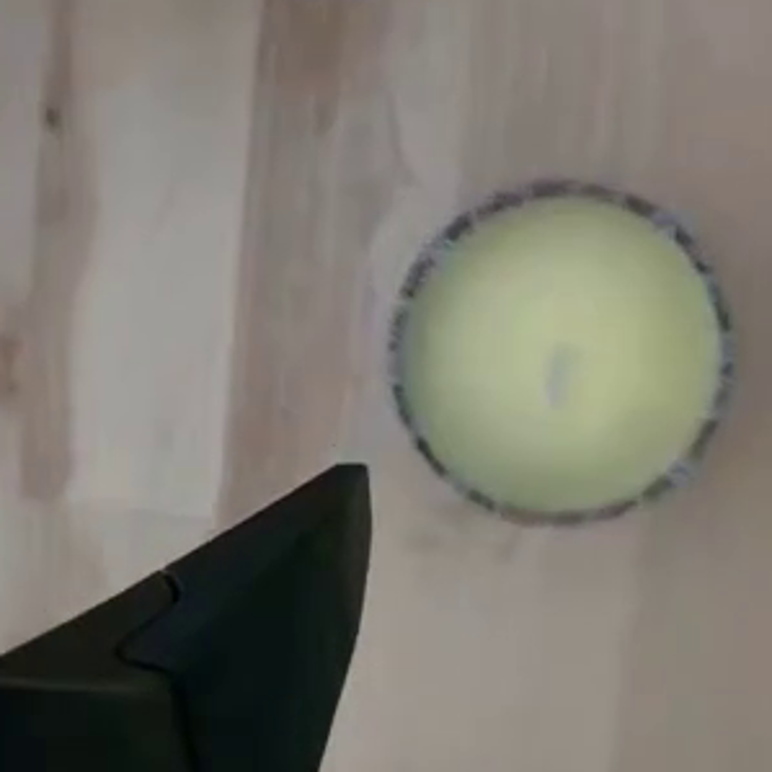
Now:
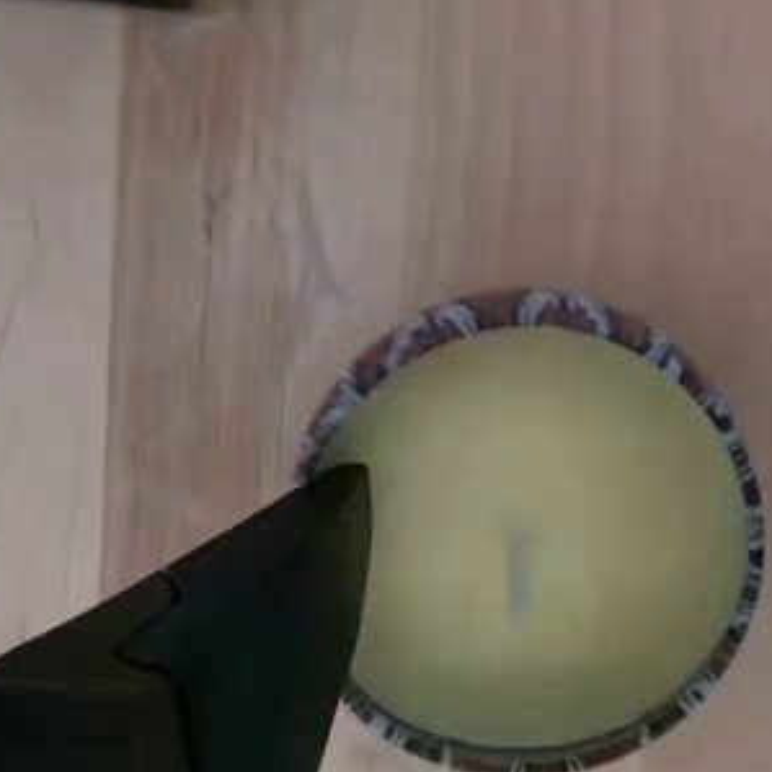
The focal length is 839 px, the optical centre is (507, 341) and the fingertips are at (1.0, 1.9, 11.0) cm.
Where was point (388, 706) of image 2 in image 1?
[456, 472]
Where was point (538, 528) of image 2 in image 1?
[571, 345]
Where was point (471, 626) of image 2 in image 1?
[520, 417]
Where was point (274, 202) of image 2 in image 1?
[368, 115]
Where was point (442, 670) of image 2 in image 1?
[498, 448]
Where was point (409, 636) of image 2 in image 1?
[476, 422]
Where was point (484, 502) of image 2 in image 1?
[532, 324]
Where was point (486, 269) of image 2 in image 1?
[524, 166]
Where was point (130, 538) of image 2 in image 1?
[253, 356]
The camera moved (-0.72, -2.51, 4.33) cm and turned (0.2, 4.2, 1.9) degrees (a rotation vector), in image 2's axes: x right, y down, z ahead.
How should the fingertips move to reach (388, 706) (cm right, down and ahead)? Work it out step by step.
Match in image 1: (456, 472)
Lens distortion: small
With the camera's turn undone = (456, 472) rotated by (-0.2, -4.2, -1.9) degrees = (398, 479)
Shift in y = 479 - 706 = -227 px
Pixels from centre = 479 - 341 = 138 px
Depth = (focal length · move down - pixels from centre · move ahead) / shift = (839 · (-2.51) - 138 · 4.33) / (-227) = (-2105.89 - 597.54) / (-227) = -2703.43 / (-227) = 11.9 cm
Right of the camera = (x - centre x) · depth / focal length = (388 - 507) · 11.9 / 839 = -1.7 cm
Down from the camera = (y - centre y) · depth / focal length = (706 - 341) · 11.9 / 839 = 5.2 cm
Offset = (right, down, depth) - fingertips = (-1.7, 5.2, 11.9) - (1.0, 1.9, 11.0) = (-2.7, 3.3, 0.9) cm
Between the fingers? no
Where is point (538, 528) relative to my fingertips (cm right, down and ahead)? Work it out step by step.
Match in image 1: (571, 345)
Lens distortion: small
With the camera's turn undone = (571, 345) rotated by (-0.2, -4.2, -1.9) degrees = (510, 347)
Shift in y = 347 - 528 = -181 px
Pixels from centre = 347 - 341 = 6 px
Depth = (focal length · move down - pixels from centre · move ahead) / shift = (839 · (-2.51) - 6 · 4.33) / (-181) = (-2105.89 - 25.98) / (-181) = -2131.87 / (-181) = 11.8 cm
Right of the camera = (x - centre x) · depth / focal length = (538 - 507) · 11.8 / 839 = 0.4 cm
Down from the camera = (y - centre y) · depth / focal length = (528 - 341) · 11.8 / 839 = 2.6 cm
Offset = (right, down, depth) - fingertips = (0.4, 2.6, 11.8) - (1.0, 1.9, 11.0) = (-0.6, 0.7, 0.8) cm
Between the fingers? maybe
